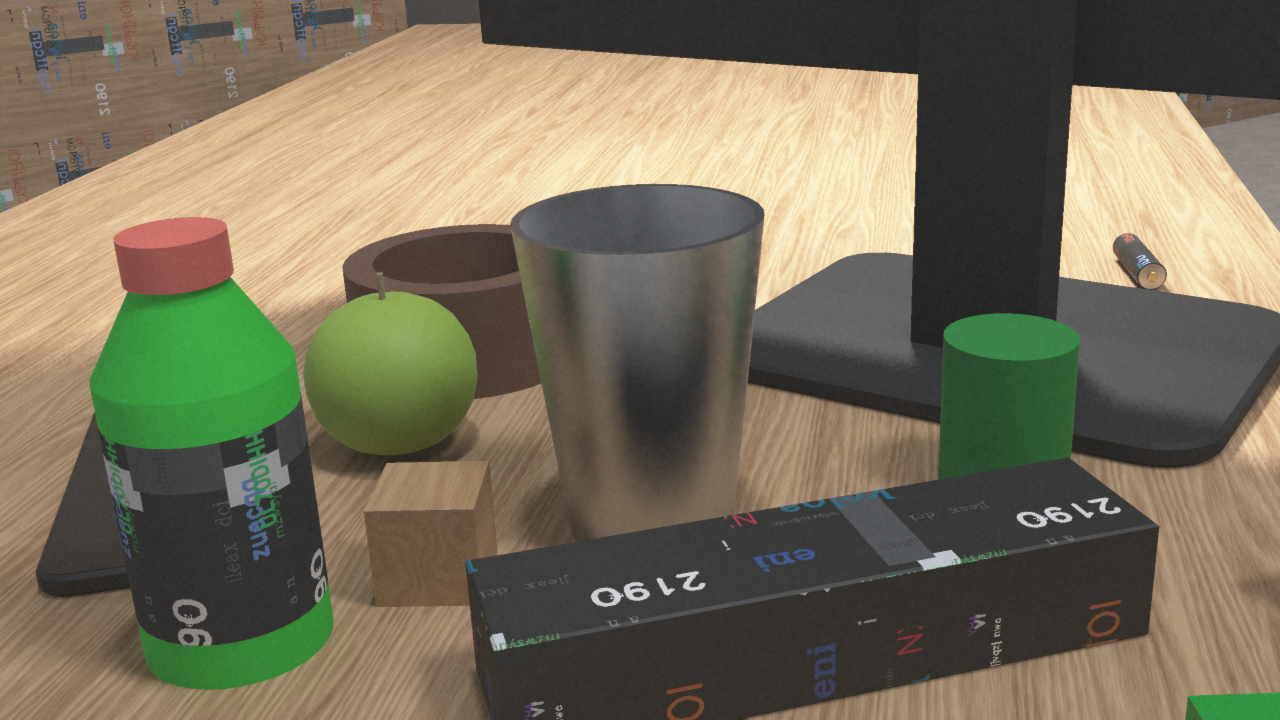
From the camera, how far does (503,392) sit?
60.3 cm

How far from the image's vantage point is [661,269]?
1.367 feet

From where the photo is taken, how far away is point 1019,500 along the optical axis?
1.362 ft

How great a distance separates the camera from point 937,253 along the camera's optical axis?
59.1 cm

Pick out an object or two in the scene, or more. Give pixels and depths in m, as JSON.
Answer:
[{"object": "cube", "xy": [428, 531], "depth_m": 0.436}, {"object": "cup", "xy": [642, 347], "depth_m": 0.428}]

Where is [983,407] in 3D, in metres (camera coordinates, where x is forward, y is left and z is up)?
(0.478, -0.116, -0.016)

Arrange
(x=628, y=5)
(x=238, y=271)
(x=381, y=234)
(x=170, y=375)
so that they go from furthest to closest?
(x=381, y=234) > (x=238, y=271) > (x=628, y=5) > (x=170, y=375)

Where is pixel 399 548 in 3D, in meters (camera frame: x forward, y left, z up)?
(0.438, 0.075, -0.059)

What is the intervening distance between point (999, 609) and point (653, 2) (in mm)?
370

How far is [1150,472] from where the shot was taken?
1.671 ft

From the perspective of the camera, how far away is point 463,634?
0.430 m

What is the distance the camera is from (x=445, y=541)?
437 millimetres

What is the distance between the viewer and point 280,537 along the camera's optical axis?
0.402 metres

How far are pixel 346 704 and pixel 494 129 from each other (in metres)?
0.755

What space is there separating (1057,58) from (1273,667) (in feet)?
0.818

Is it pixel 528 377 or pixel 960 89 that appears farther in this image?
pixel 528 377

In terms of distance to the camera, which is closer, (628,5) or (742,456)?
(742,456)

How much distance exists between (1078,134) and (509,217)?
1.375ft
